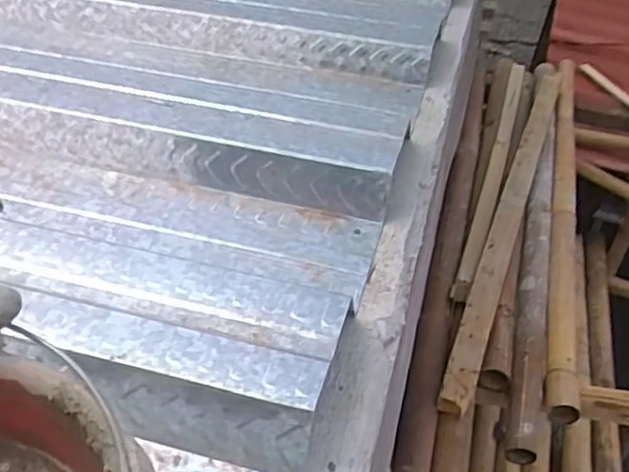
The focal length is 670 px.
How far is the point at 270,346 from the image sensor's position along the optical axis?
534 millimetres

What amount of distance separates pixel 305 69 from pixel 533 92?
110.3 cm

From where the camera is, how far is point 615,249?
225.0cm

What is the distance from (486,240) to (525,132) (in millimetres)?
478

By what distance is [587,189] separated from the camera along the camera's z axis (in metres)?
2.168

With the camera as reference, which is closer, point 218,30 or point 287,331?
point 287,331

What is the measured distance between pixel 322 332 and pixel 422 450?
0.601 meters

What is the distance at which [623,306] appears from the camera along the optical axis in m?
2.322

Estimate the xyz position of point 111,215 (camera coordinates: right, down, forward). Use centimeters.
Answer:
(-22.1, -2.2, 72.6)

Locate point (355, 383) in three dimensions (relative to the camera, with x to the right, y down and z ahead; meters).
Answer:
(0.035, 0.127, 0.576)

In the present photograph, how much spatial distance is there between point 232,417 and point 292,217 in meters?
0.280

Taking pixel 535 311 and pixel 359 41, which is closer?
pixel 359 41

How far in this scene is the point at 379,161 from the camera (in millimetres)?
725

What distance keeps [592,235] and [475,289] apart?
1.176 m

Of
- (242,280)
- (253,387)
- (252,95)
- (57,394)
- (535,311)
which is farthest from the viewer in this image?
(535,311)

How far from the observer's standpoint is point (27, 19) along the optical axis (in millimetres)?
1075

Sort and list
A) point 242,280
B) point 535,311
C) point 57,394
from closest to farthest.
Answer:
point 57,394
point 242,280
point 535,311

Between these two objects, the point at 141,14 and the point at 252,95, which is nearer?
the point at 252,95

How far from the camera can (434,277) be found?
1.370 m

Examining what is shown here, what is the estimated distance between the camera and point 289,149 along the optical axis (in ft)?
2.457

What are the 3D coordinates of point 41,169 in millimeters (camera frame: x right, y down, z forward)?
(-322, -78, 786)

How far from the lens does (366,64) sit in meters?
0.978

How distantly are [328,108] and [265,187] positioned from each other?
15.4cm
